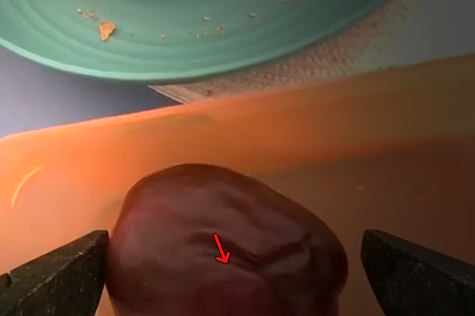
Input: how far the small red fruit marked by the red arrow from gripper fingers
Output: about 20 mm
